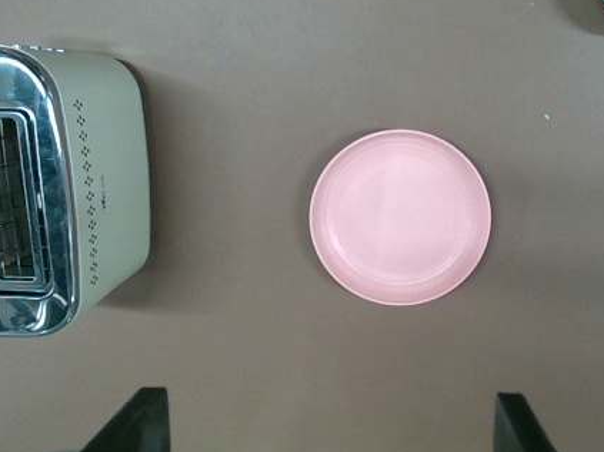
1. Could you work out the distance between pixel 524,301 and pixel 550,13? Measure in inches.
12.6 inches
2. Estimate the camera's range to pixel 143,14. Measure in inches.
24.0 inches
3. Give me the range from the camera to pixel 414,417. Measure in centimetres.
68.1 centimetres
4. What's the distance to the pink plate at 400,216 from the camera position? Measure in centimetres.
62.1 centimetres
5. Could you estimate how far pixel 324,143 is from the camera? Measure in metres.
0.616 metres
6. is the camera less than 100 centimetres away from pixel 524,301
yes
